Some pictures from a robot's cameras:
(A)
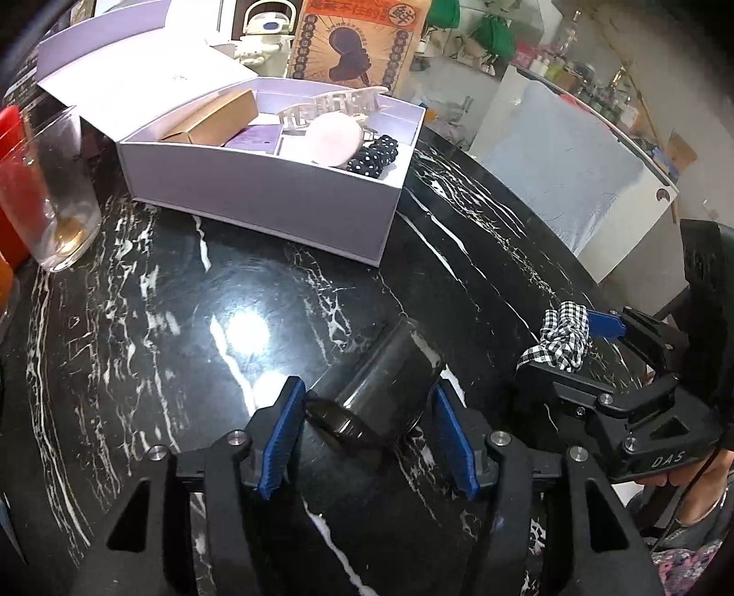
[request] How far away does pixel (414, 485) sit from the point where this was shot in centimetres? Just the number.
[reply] 11.1
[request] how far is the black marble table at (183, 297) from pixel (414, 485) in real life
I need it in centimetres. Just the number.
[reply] 15.6
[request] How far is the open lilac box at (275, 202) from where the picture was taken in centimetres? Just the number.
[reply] 15.3
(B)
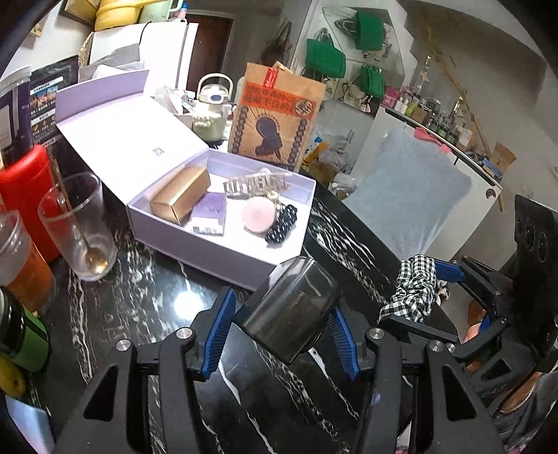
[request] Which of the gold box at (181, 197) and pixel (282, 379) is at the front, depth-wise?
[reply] pixel (282, 379)
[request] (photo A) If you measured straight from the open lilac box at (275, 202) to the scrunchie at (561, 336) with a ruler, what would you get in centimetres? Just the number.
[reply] 18.4
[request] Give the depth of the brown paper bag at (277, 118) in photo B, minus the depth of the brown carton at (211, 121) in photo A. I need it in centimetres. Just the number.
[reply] 18.0
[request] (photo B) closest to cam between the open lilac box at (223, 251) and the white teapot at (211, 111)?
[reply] open lilac box
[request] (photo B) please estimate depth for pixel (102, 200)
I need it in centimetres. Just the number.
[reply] 16.9
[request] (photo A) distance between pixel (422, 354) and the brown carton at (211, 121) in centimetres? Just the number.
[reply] 24.6
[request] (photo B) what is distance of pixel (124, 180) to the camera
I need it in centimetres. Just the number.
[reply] 22.6
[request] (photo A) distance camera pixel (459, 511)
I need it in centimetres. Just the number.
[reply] 10.6
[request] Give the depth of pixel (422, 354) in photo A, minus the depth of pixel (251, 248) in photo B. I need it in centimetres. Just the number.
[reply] -18.4
